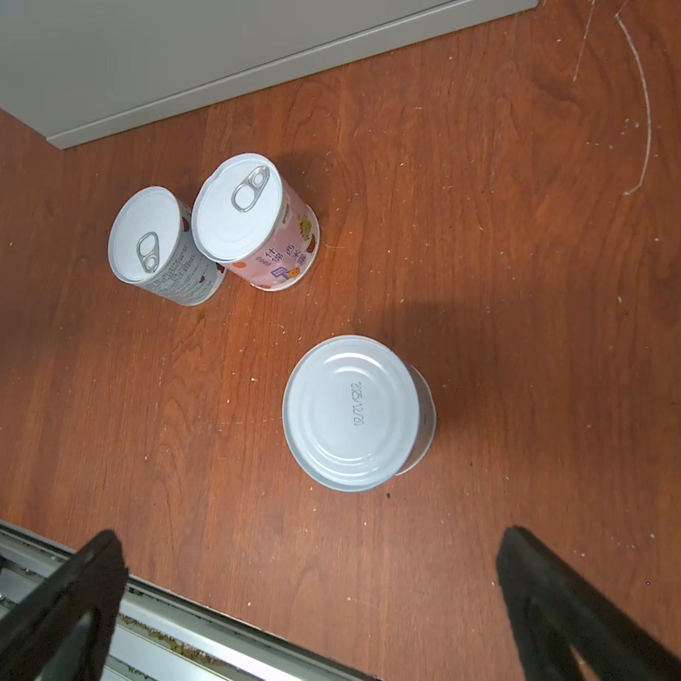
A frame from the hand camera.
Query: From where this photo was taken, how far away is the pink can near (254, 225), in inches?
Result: The camera is 10.0 in from the pink can near (254, 225).
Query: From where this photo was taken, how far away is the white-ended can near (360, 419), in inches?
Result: The camera is 7.8 in from the white-ended can near (360, 419).
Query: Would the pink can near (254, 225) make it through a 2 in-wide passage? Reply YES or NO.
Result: NO
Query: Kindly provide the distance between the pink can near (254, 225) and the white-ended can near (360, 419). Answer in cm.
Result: Close to 13.8 cm.
